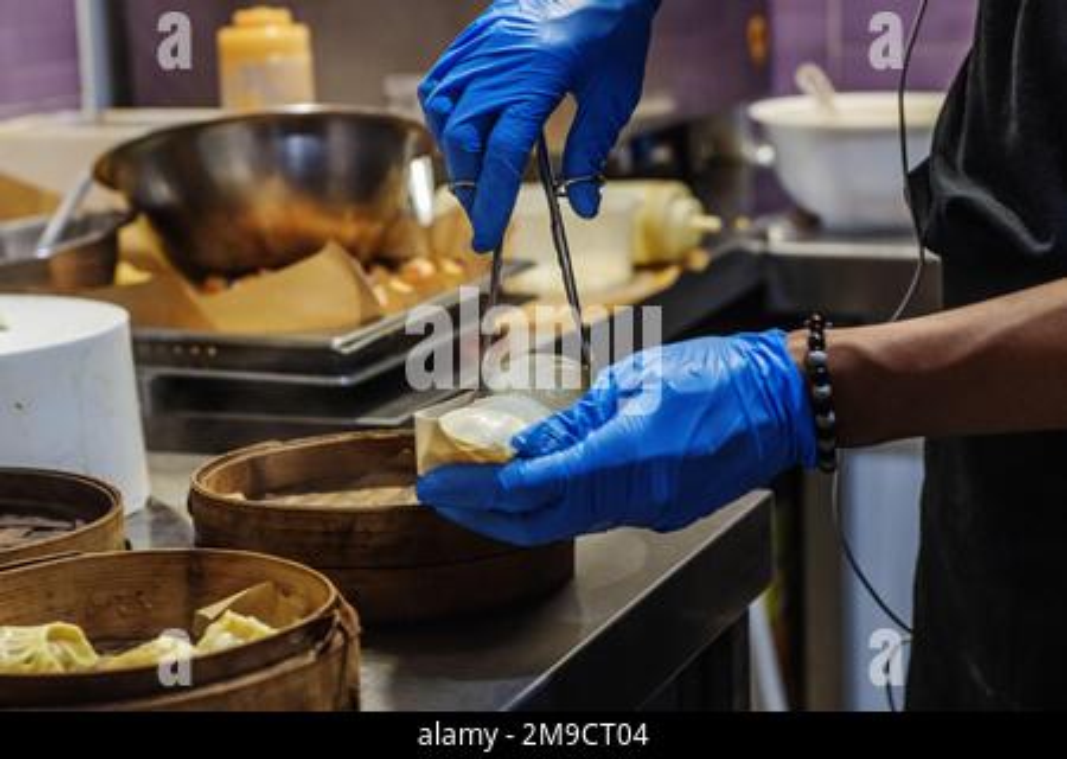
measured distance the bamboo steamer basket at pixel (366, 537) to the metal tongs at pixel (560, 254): 18 centimetres
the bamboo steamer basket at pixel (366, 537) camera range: 142 centimetres
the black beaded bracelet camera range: 143 centimetres
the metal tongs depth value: 148 centimetres
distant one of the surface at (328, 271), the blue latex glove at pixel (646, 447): the surface at (328, 271)
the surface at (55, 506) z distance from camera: 154 centimetres
